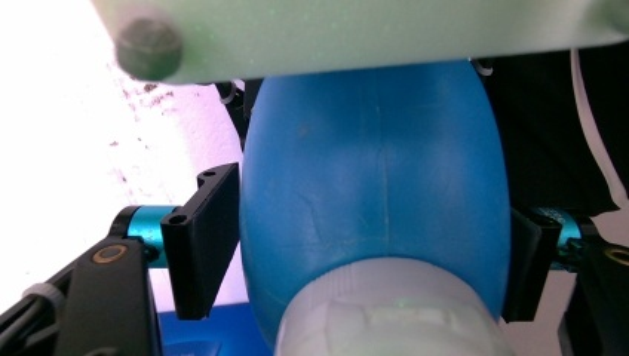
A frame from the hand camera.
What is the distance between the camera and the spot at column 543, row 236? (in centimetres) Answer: 7.4 centimetres
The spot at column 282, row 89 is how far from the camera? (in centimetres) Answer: 7.0 centimetres
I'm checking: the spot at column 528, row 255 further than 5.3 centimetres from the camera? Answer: yep
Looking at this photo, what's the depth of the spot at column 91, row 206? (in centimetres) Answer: 28.9 centimetres
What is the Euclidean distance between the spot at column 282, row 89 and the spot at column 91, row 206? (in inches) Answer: 11.7 inches
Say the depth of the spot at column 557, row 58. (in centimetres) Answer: 30.8 centimetres
